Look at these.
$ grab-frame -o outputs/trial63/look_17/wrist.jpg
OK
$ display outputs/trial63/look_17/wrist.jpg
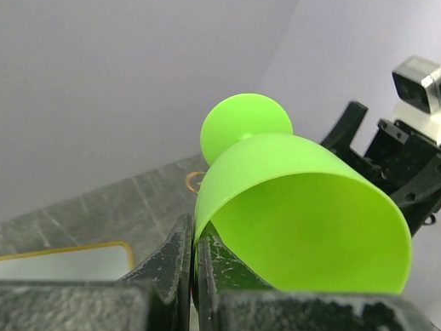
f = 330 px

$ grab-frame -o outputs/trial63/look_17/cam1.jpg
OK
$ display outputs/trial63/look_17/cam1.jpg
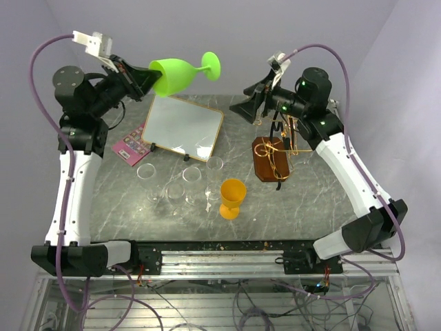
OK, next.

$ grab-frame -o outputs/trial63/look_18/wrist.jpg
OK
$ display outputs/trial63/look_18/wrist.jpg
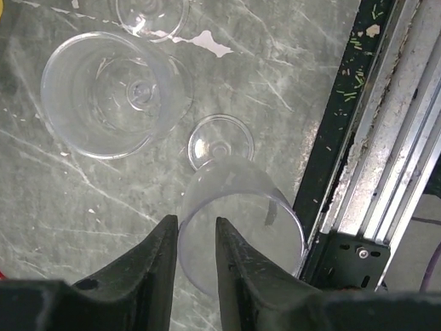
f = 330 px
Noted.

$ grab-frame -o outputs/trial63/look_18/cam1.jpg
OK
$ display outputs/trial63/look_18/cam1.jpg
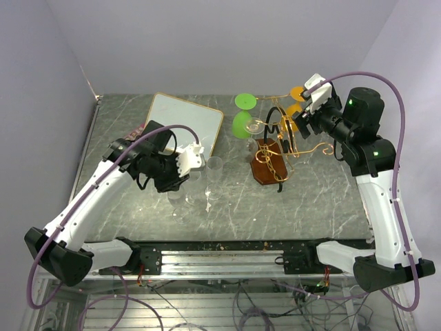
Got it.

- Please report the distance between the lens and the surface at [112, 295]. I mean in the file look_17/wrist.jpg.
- 1.3 in, roughly.
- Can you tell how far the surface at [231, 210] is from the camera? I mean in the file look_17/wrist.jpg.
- Maybe 7.2 in.
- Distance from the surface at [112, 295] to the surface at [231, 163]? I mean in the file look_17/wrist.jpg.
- Best guess: 4.4 in.
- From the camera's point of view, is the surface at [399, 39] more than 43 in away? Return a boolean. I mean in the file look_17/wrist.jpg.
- false
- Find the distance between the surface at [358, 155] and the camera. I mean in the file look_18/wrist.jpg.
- It's about 13.7 in away.
